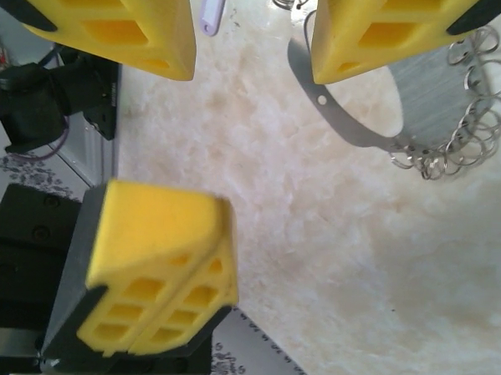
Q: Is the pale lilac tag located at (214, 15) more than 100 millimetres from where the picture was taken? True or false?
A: true
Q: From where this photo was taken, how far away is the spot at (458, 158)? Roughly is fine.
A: around 237 millimetres
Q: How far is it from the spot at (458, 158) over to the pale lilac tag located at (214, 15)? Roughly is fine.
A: around 240 millimetres
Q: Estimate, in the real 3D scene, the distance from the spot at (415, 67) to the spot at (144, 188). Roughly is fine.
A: around 210 millimetres
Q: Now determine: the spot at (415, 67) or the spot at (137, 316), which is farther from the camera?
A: the spot at (415, 67)
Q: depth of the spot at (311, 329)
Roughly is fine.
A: around 478 millimetres
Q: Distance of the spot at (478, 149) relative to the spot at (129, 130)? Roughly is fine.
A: around 444 millimetres
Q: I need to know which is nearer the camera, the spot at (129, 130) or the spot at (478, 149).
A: the spot at (478, 149)
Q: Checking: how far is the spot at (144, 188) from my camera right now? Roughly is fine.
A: around 98 millimetres
